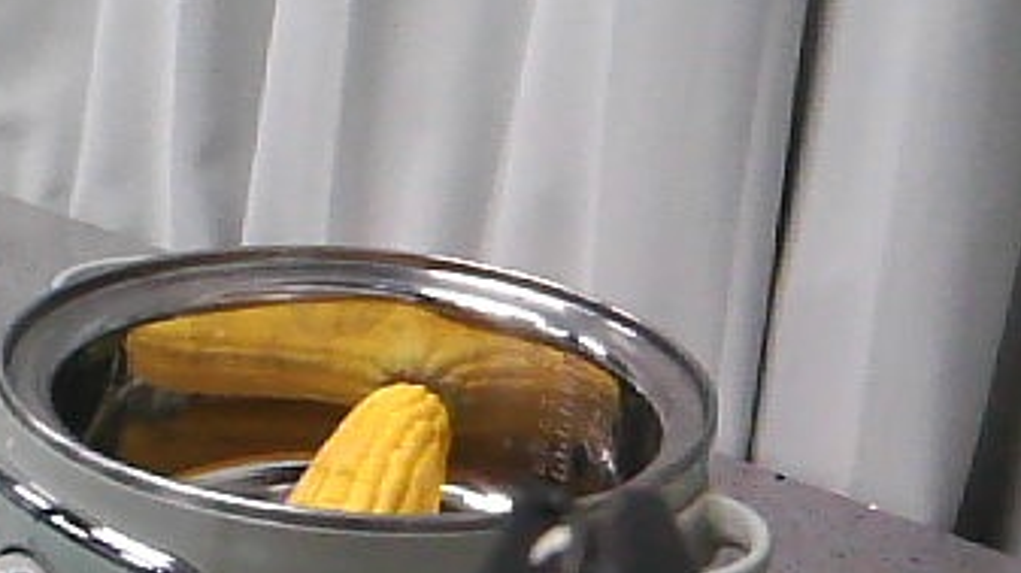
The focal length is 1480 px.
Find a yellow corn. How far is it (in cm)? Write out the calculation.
Pixel: (383, 462)
Edges: (325, 441), (446, 453)
Size in the image = sqrt((446 - 325)^2 + (453 - 441)^2) = 122 px
Actual size ≈ 4.2 cm
Depth = focal length * actual size / size in the image = 1480 * 4.2 / 122 = 51.0 cm
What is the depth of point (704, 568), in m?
0.457
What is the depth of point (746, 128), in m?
0.763
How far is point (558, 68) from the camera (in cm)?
81.9
